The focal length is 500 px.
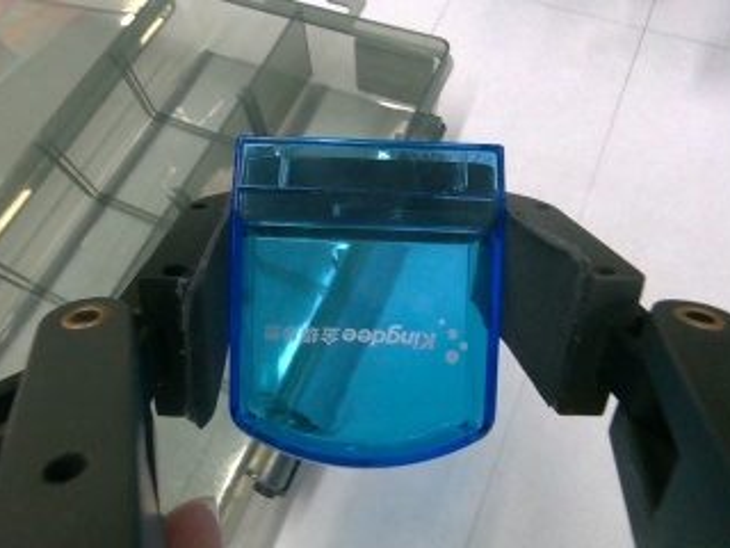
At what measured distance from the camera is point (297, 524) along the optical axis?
16.3 centimetres

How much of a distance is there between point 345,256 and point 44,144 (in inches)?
6.44

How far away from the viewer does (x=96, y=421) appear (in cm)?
5.0

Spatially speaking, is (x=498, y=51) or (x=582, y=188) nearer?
(x=582, y=188)

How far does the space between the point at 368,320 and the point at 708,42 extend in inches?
9.83

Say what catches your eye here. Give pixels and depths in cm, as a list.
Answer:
- small translucent blue case [366, 302]: 8.4 cm

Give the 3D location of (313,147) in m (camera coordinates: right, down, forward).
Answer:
(-0.009, -0.022, 0.085)

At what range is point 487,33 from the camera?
24.6 cm

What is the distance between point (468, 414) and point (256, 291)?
4.2 centimetres

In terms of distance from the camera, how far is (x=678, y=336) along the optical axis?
6.6cm

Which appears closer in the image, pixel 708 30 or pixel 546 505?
pixel 546 505

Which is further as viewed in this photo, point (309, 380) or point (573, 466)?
point (573, 466)

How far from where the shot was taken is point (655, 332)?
6.8cm

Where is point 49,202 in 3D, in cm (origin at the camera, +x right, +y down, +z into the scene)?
(-14.2, -3.2, 21.2)

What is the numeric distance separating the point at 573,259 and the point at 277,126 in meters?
0.173

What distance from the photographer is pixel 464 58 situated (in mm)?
240

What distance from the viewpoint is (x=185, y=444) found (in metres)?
0.174

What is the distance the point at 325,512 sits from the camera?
165 mm
